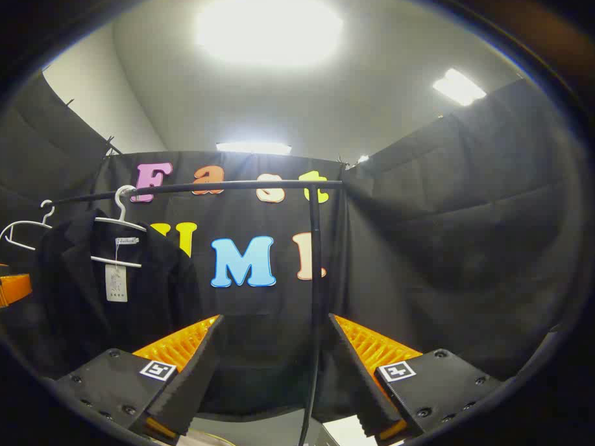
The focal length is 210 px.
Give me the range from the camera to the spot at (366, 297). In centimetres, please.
89.2 cm
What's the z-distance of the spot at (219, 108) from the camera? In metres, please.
2.006 m
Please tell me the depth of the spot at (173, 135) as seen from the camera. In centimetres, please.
229.4 cm
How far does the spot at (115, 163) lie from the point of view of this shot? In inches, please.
40.5 in
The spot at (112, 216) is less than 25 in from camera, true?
no
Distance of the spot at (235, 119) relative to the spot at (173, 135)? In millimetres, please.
950 mm
